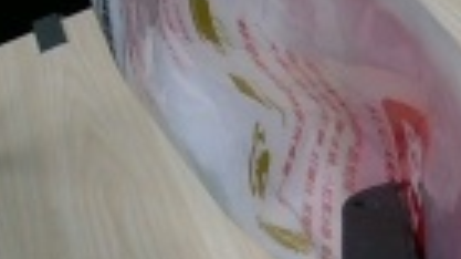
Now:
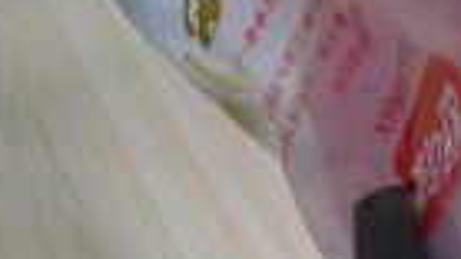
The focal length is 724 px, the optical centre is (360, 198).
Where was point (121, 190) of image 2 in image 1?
out of view
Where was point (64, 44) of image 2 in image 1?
[137, 114]
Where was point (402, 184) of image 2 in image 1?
moved
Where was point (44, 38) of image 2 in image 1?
[117, 107]
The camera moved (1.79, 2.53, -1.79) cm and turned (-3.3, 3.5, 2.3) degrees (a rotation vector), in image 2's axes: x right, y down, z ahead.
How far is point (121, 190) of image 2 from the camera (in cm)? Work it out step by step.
In image 1: out of view, so can't triangulate
Estimated depth ≈ 36.3 cm
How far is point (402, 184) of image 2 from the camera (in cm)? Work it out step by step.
In image 1: it moved, so can't triangulate
Estimated depth ≈ 10.9 cm
